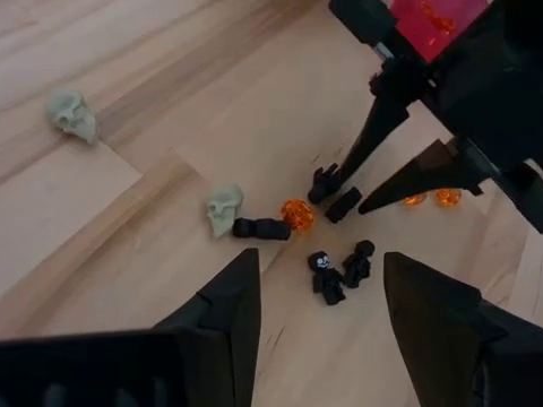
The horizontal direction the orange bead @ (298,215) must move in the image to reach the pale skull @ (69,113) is left.
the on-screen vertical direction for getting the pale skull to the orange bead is down
